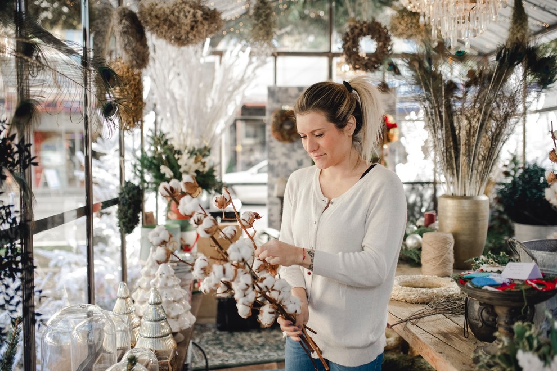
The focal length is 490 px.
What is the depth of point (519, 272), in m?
1.39
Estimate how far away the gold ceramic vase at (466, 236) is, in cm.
262.9
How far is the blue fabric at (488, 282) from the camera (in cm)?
144.2
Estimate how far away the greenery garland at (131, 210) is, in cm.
318.0
